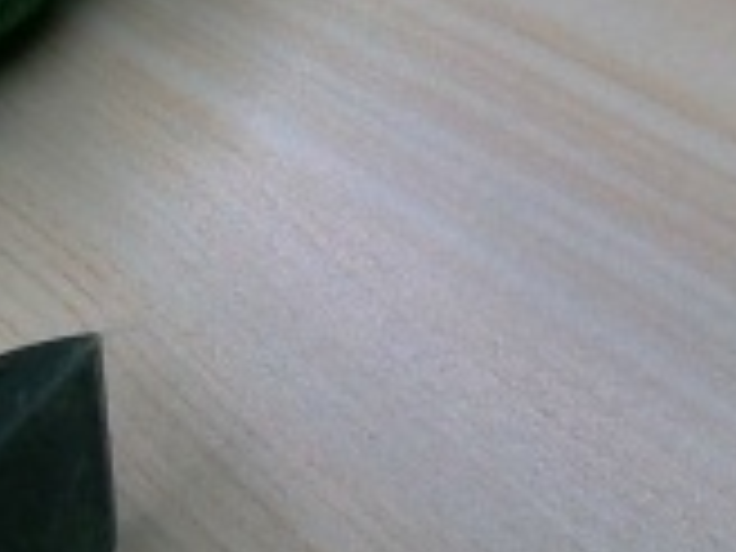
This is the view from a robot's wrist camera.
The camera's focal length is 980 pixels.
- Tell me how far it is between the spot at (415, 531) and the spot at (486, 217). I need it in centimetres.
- Around 3.9 cm
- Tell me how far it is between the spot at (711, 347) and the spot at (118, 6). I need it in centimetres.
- Around 9.2 cm
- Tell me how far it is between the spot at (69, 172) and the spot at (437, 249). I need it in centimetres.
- Around 4.7 cm
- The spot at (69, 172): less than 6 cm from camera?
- No
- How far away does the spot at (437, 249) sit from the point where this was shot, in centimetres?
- Around 11.7 cm
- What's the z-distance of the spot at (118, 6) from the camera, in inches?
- Around 5.5 in
